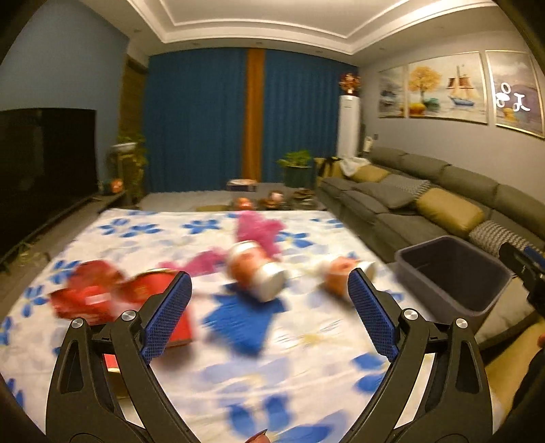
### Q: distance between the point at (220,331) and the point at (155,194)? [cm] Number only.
336

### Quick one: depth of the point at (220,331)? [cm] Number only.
21

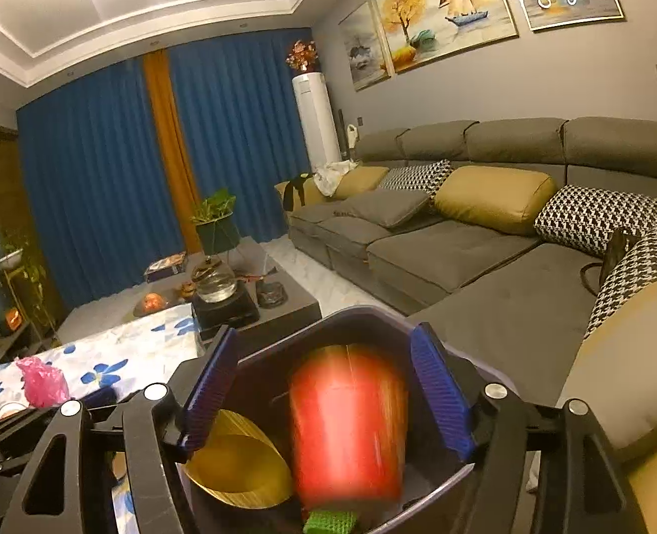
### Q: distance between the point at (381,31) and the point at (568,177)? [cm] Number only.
192

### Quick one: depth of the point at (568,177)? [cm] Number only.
109

